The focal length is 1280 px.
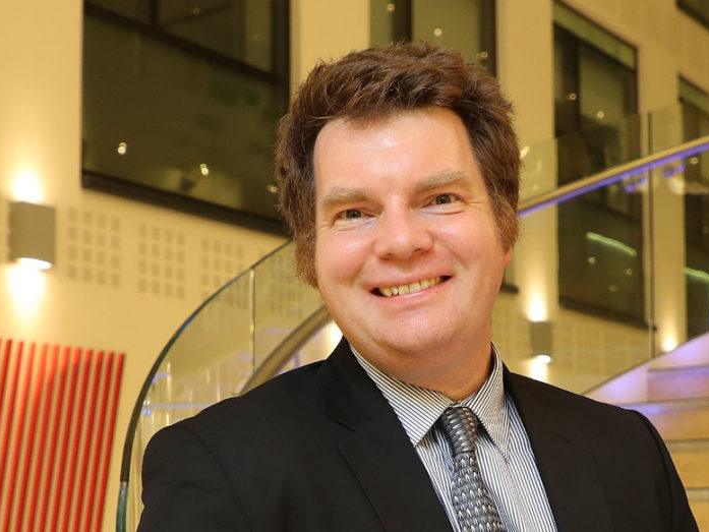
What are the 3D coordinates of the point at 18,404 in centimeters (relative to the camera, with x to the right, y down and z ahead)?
(-193, 80, 738)

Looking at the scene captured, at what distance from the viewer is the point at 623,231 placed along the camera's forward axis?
732 centimetres

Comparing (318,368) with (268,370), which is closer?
(318,368)

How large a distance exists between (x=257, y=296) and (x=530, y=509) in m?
4.77

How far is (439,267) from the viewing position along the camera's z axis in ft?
5.74

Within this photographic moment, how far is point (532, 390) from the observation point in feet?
6.66

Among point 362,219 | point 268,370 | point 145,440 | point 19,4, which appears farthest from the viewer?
point 19,4

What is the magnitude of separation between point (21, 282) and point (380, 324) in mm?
5927

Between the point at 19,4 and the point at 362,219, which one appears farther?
the point at 19,4

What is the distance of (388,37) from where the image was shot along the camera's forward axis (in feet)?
35.2

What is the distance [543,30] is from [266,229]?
455 cm

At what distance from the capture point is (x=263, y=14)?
374 inches

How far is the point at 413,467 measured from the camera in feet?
5.65

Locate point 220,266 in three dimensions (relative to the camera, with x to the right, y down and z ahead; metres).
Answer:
(-0.91, 0.00, 8.65)

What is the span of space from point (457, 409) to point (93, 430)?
6.23 meters

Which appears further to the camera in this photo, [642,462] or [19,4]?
[19,4]

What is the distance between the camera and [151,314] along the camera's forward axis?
8140mm

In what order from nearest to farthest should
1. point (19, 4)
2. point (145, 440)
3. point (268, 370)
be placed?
point (145, 440) → point (268, 370) → point (19, 4)

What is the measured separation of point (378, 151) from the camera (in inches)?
68.5

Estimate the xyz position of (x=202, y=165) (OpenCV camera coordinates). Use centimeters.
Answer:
(-104, -69, 877)

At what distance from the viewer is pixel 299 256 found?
192cm

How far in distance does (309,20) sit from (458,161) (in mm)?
8087

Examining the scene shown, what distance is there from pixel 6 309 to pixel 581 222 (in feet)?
10.9
